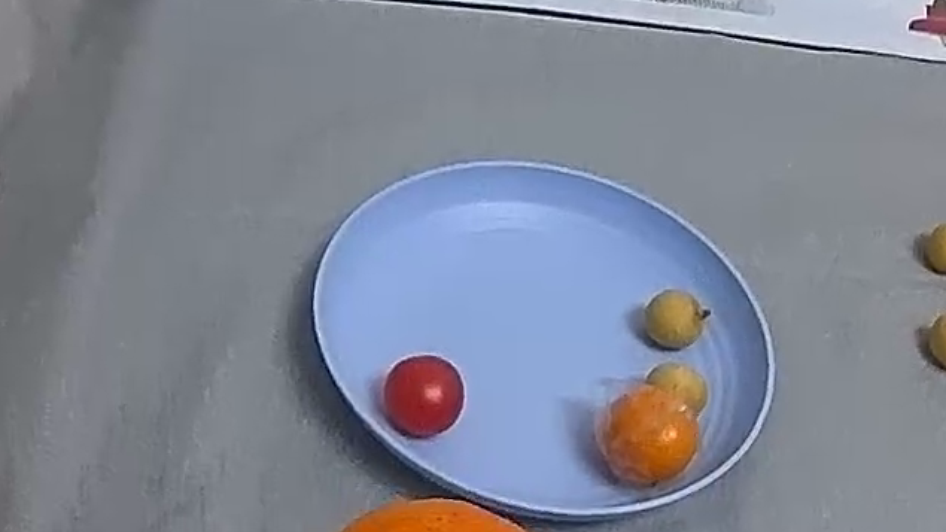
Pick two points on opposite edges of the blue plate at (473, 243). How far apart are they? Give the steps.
Real size: about 20.0 cm
Opposite edges: (319, 262), (767, 422)
Size in pixels = sqrt((767 - 319)^2 + (422 - 262)^2) = 476 px
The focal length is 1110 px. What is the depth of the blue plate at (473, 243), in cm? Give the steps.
Depth = focal length * real size / size in pixels = 1110 * 20.0 / 476 = 46.6 cm
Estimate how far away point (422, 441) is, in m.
0.43
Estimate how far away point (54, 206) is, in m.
0.45
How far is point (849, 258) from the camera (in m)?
0.55
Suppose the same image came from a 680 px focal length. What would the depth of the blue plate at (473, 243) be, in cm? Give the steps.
Depth = focal length * real size / size in pixels = 680 * 20.0 / 476 = 28.6 cm
